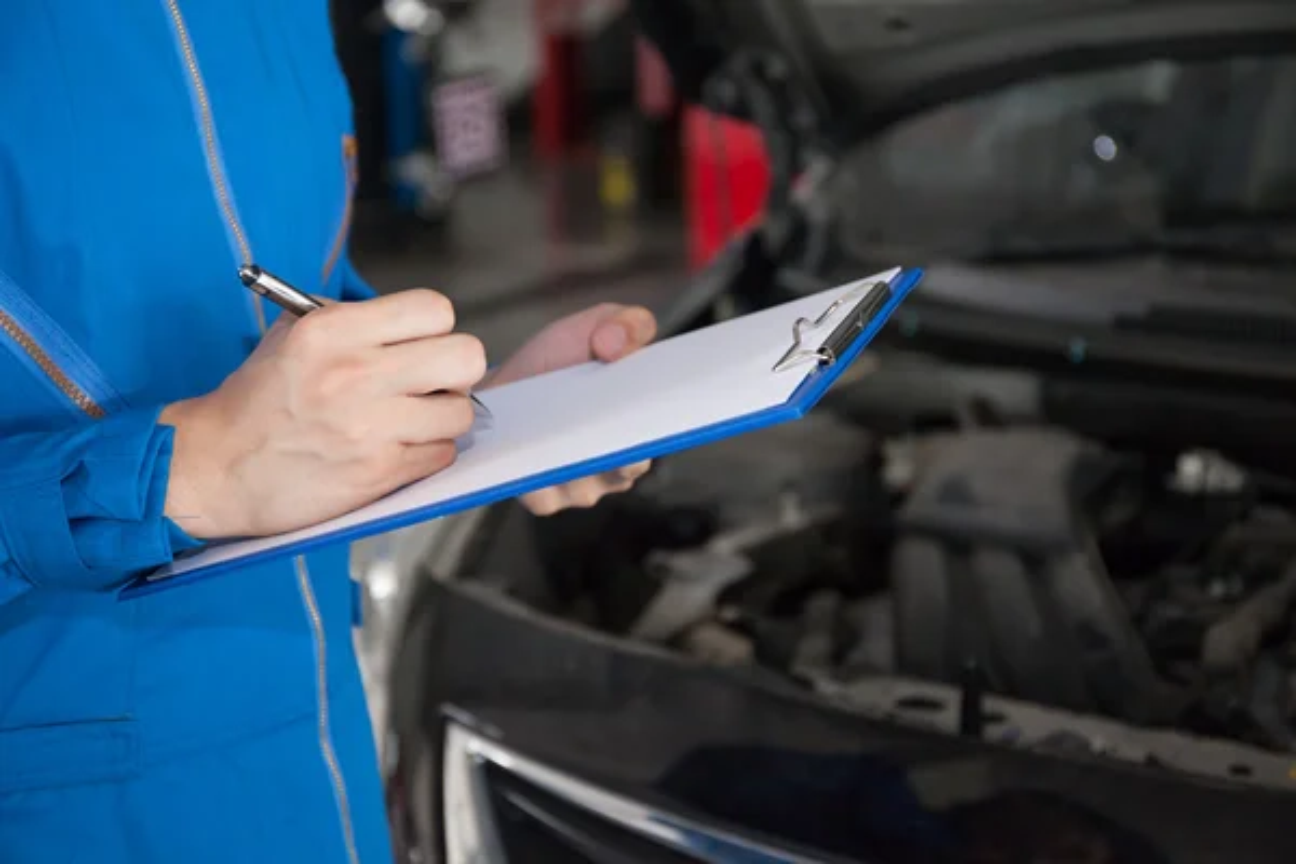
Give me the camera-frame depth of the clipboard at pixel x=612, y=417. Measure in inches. 32.6 in
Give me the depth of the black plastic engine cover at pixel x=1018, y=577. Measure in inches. 58.7 in
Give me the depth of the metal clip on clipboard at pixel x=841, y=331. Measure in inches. 32.2 in
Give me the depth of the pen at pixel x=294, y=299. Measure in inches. 31.8 in
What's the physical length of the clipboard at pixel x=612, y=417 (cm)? 32.5 cm
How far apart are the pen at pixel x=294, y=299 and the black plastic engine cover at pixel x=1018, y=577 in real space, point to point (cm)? 80.1 cm
